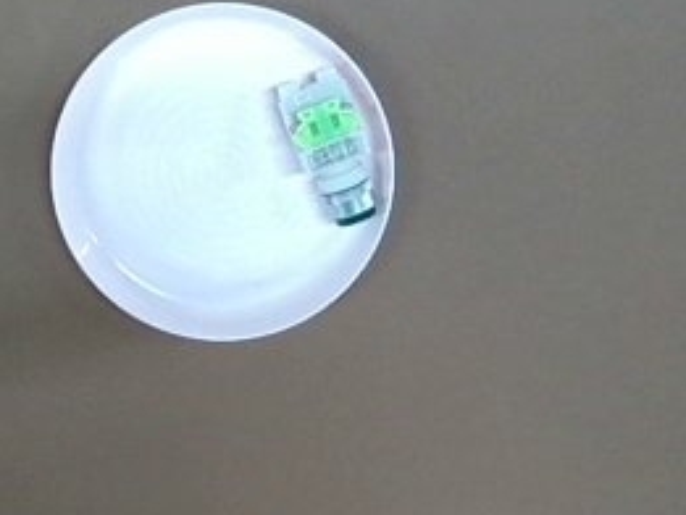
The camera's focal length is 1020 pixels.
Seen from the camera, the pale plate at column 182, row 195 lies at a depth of 563 mm.
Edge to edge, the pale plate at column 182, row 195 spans 184 mm.
